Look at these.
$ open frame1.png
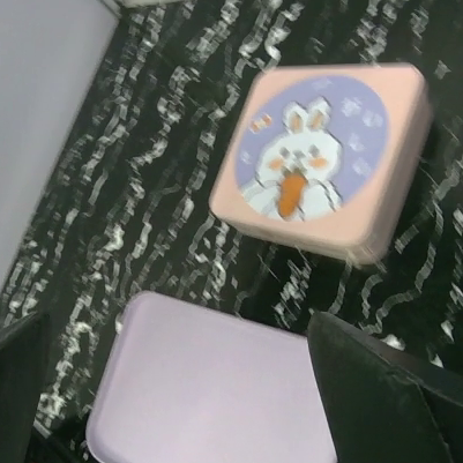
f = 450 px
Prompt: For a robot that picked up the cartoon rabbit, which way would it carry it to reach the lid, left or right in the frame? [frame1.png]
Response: left

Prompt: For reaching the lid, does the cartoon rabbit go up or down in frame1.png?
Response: down

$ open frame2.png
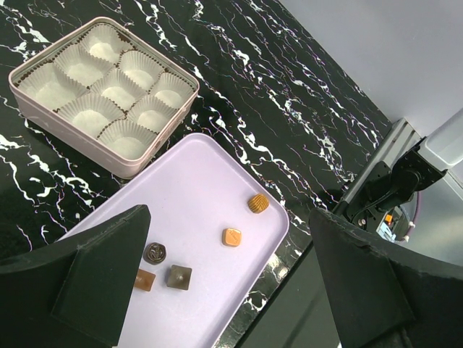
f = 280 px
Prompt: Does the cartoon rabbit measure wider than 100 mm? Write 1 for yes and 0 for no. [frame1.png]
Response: 0

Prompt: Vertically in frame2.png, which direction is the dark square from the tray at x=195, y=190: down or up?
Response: down

